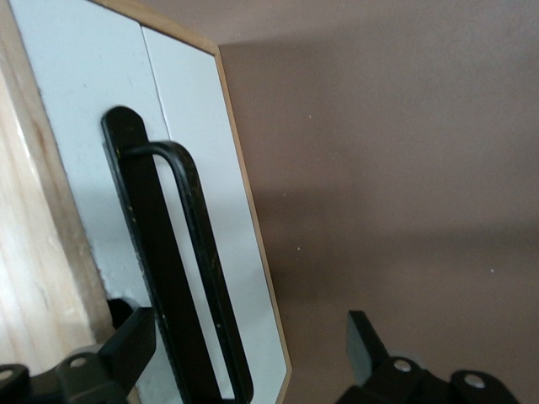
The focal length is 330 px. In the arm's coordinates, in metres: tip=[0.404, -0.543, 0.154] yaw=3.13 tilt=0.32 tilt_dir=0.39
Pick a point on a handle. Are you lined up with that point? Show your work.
Handle: pixel (198, 244)
Spot straight below the gripper: (309, 235)
Offset right in the image ≈ -0.026 m
Offset up in the image ≈ 0.043 m (measured parallel to the ground, though from here the point appears below the landing spot)
Image right, in the arm's axes = (cos(yaw), sin(yaw)) = (cos(3.13), sin(3.13)) = (-1.000, 0.012)
Image up, in the arm's axes = (-sin(yaw), cos(yaw)) = (-0.012, -1.000)
Move = offset right × image right + offset up × image up = -0.026 × (-1.000, 0.012) + 0.043 × (-0.012, -1.000) = (0.025, -0.043) m
New position = tip + move = (0.404, -0.543) + (0.025, -0.043) = (0.429, -0.586) m
Distance to move = √(0.025² + (-0.043)²) = 0.050 m
Lined up (within 0.02 m)? 0.050 ≥ 0.02, so no
